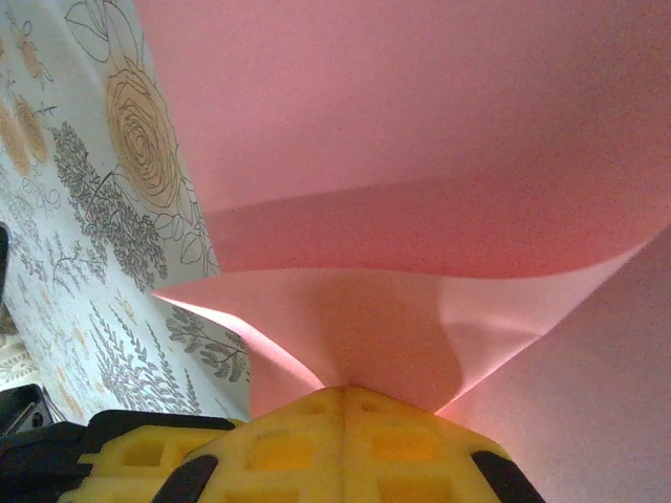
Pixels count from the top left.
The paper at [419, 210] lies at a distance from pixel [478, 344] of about 0.023 m.
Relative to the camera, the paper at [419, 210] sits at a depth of 0.064 m.
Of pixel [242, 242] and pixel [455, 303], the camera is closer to pixel [455, 303].
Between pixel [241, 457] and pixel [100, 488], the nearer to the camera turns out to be pixel [241, 457].
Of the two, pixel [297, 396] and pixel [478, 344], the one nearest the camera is pixel [478, 344].
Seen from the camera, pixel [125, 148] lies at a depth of 0.124 m.
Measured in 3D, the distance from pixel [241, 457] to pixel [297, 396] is 0.043 m.
